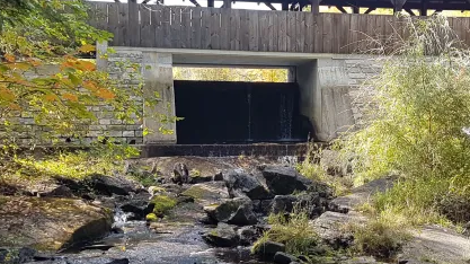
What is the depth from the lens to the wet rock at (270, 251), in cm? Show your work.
Edges: (252, 250), (285, 250)
Actual size across the line of sight ≈ 37.2 cm
Size in pixels = 285 - 252 = 33 px
Focal length ≈ 590 px
Distance = focal length × actual size / size in pixels = 590 × 37.2 / 33 = 665.1 cm
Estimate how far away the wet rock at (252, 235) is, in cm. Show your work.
Edges: (238, 230), (263, 230)
Actual size across the line of sight ≈ 32.3 cm
Size in pixels = 263 - 238 = 25 px
Distance = focal length × actual size / size in pixels = 590 × 32.3 / 25 = 762.3 cm
